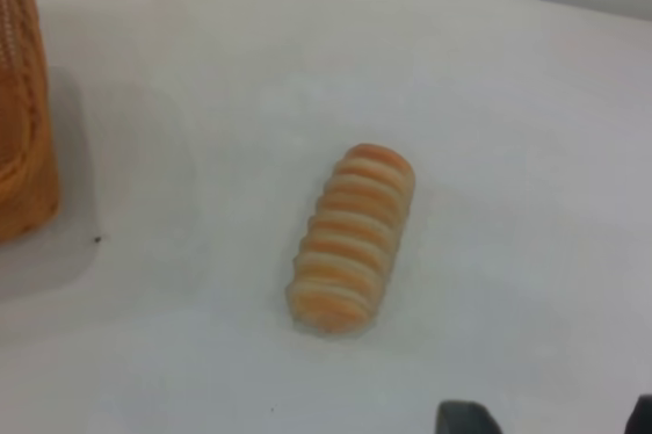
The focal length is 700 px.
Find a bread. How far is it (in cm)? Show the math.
Pixel: (348, 246)
Edge pixels: (321, 329), (382, 146)
Size in pixels = sqrt((382 - 321)**2 + (329 - 146)**2) = 193 px
True size ~ 14.0 cm
Distance from the camera = focal length * true size / size in pixels = 700 * 14.0 / 193 = 50.8 cm
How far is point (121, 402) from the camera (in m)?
0.456
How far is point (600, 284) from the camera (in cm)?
49.7
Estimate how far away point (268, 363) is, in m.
0.469
